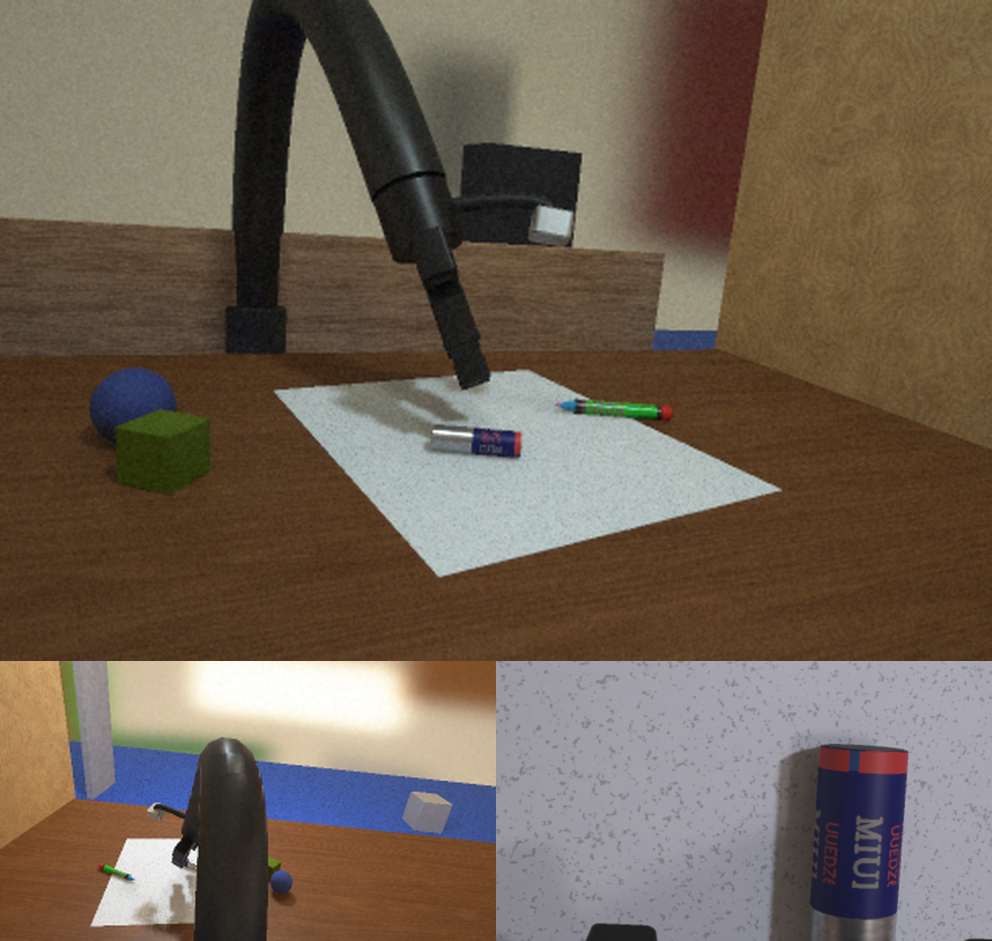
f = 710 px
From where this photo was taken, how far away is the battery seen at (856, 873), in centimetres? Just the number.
16.0
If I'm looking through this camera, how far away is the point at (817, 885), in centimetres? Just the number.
16.7
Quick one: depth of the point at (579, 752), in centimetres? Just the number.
16.2
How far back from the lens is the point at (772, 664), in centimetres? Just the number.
16.9
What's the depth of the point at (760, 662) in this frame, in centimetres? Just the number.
16.9
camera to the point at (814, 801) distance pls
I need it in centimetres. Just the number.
17.7
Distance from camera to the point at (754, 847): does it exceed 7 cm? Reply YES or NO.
YES
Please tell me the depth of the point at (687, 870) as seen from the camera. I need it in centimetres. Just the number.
17.2
